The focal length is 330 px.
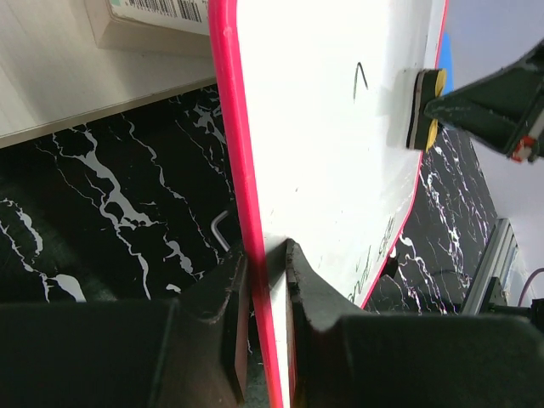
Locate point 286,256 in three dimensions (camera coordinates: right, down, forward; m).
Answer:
(0.006, 0.020, 0.136)

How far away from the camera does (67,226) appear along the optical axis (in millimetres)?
201

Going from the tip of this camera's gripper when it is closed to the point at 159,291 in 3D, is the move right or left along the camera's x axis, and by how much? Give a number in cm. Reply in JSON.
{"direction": "left", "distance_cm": 7.8}

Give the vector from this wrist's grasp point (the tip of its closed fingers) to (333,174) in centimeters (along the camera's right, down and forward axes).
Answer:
(3.4, -3.7, 2.8)

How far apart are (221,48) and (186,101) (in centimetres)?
19.4

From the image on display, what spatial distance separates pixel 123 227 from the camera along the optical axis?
222 mm

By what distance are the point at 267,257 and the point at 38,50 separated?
13.8cm

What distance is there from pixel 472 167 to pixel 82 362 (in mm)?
800

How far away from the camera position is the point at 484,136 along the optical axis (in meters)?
0.266

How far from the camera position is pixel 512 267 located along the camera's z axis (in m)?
0.763

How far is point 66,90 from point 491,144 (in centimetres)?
29.0

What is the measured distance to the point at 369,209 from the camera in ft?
0.850

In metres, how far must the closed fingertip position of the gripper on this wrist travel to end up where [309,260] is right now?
0.034

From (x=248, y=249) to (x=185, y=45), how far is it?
0.132m

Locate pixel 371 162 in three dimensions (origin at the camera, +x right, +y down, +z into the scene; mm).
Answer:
(71, -32, 238)

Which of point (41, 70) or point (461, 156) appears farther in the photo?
point (461, 156)

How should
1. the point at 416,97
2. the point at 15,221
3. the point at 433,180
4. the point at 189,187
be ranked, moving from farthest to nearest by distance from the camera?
the point at 433,180 > the point at 416,97 > the point at 189,187 > the point at 15,221

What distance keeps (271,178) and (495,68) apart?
786mm

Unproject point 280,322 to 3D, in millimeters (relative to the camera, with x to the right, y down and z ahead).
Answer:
(3, 55, 158)

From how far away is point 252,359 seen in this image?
0.272 metres

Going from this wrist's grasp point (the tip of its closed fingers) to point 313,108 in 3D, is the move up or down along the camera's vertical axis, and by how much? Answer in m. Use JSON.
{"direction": "up", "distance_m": 0.061}

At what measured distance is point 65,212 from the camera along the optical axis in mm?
201

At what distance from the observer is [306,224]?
15.9 centimetres

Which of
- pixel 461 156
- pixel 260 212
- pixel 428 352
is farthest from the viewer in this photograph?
pixel 461 156

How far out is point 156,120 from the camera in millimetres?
250

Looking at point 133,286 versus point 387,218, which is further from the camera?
point 387,218
